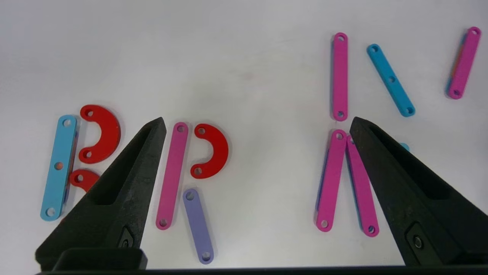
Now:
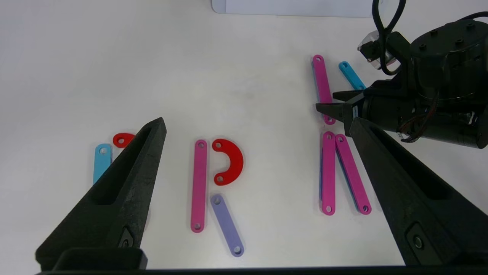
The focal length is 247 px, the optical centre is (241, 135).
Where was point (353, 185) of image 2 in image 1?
[360, 199]
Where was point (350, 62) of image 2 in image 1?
[383, 46]
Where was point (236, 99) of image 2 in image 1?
[231, 79]
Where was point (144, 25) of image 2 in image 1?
out of view
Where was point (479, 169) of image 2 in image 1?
out of view
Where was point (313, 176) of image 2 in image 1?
[311, 181]
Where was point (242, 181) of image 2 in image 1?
[224, 177]
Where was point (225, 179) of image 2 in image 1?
[204, 172]
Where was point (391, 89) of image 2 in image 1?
moved
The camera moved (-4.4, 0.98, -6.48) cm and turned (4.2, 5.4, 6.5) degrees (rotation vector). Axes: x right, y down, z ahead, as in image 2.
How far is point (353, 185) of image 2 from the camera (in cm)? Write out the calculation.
Match in image 1: (360, 199)
Lens distortion: small
Without the rotation = (360, 199) rotated by (-4.2, -5.4, -6.5) degrees = (342, 203)
Parallax in y = 203 - 185 = 18 px
Pixels from centre = 203 - 135 = 68 px
Depth = (focal length × move down - pixels from centre × move ahead) / parallax = (247 × 0.98 - 68 × (-6.48)) / 18 = (242.06 - (-440.64)) / 18 = 682.7 / 18 = 37.9 cm
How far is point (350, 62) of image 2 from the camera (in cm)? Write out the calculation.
Match in image 1: (383, 46)
Lens distortion: small
Without the rotation = (383, 46) rotated by (-4.2, -5.4, -6.5) degrees = (342, 56)
Parallax in x = 342 - 350 = -8 px, too small to triangulate
Depth ≈ 46.6 cm
